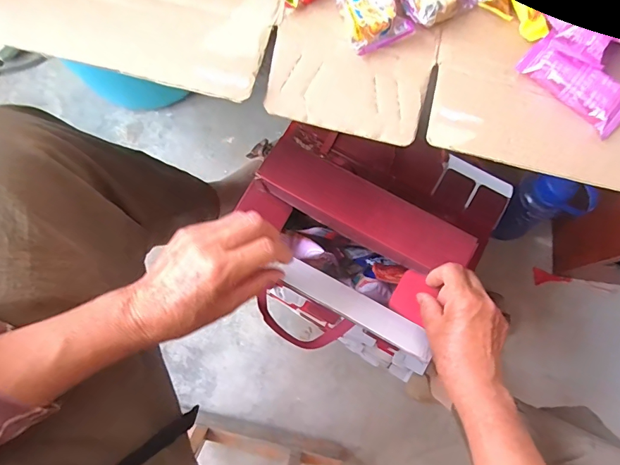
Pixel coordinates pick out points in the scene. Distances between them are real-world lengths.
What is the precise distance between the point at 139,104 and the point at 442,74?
70.4 cm

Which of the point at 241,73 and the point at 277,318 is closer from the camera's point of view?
the point at 241,73

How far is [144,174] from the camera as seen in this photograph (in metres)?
0.564

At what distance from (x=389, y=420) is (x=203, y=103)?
72.7cm

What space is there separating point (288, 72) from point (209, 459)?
63.0cm

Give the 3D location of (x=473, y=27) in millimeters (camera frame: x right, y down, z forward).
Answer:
(143, -179, 354)

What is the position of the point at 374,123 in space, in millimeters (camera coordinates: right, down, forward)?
(57, -96, 358)

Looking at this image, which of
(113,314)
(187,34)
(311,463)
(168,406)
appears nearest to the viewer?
(113,314)

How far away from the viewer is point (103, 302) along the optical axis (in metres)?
0.329

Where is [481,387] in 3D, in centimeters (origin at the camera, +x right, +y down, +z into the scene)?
(14.7, 13.3, 33.3)

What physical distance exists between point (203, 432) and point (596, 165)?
64.7 centimetres

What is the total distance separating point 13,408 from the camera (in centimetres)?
27.5

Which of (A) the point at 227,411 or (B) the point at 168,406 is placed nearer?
(B) the point at 168,406

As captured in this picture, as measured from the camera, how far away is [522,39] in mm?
346

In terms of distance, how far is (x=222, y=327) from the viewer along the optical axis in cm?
73.3

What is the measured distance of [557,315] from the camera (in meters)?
0.752

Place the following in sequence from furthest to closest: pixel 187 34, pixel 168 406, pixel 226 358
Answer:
pixel 226 358 → pixel 168 406 → pixel 187 34

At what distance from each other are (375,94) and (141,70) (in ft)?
0.646

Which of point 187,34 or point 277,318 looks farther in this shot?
point 277,318

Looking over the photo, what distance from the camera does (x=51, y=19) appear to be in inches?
14.15

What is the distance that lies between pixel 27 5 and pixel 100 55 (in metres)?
0.075

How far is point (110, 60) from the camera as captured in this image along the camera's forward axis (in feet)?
1.155

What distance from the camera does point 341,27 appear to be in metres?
0.352
